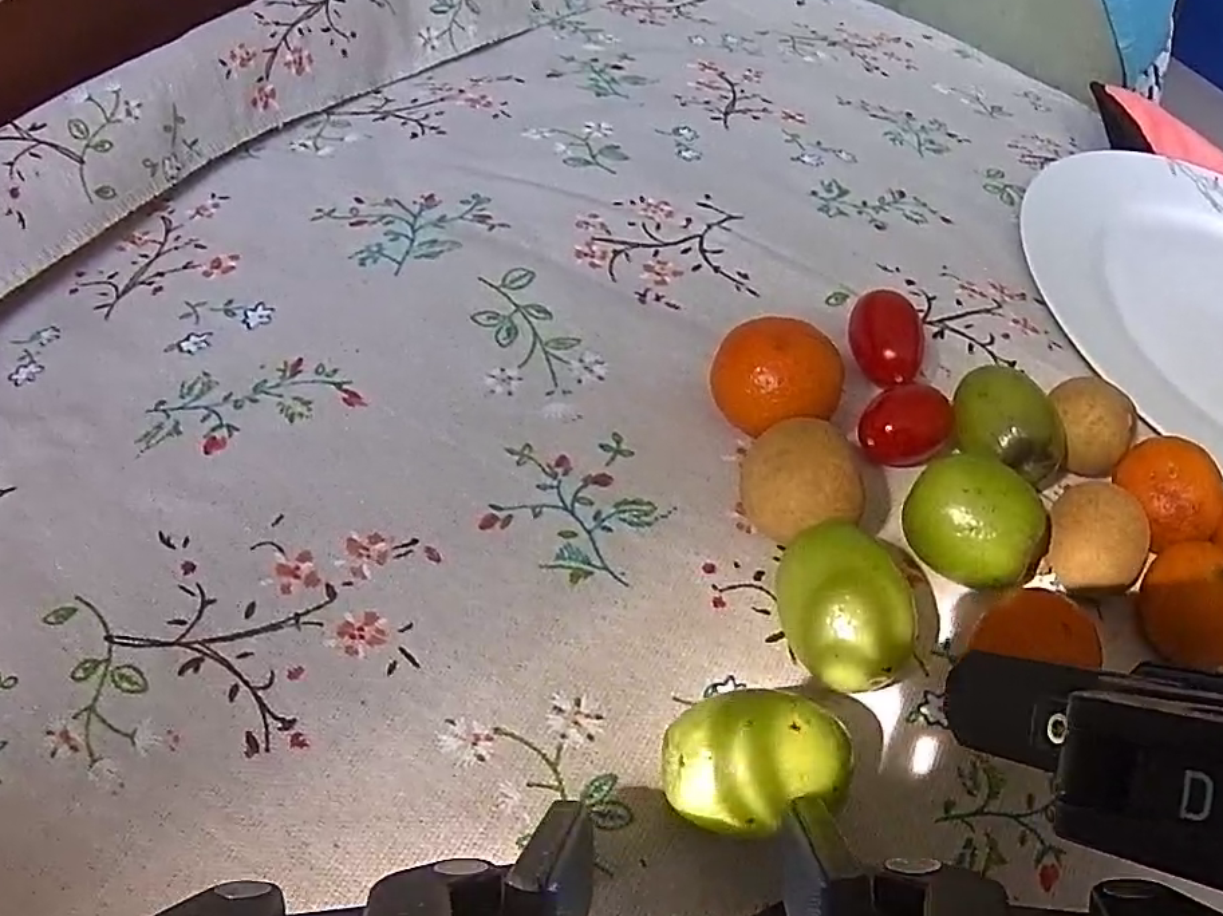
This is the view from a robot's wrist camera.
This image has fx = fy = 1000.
> If I flick the white plate seen at (1200, 296) sideways toward whichever left-or-right border of the image is farthest, does it go right or left?
left
> Would the floral cloth seen at (240, 477) appear on the right or left if this photo were shown mirrored?
right
